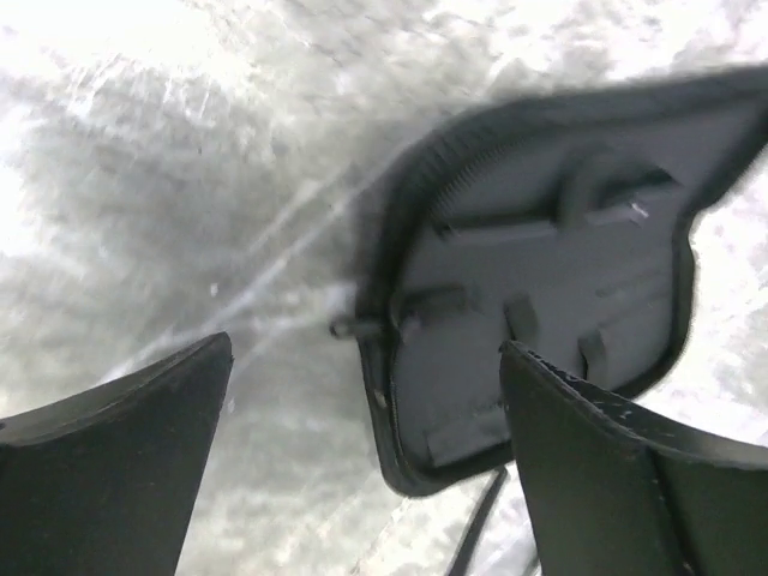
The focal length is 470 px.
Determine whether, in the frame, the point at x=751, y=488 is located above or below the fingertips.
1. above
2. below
2.
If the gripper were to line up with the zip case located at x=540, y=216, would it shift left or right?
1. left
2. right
2.
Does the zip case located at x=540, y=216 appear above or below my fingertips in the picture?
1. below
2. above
2.
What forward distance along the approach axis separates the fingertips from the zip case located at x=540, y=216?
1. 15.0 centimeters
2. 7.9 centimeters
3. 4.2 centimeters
2.
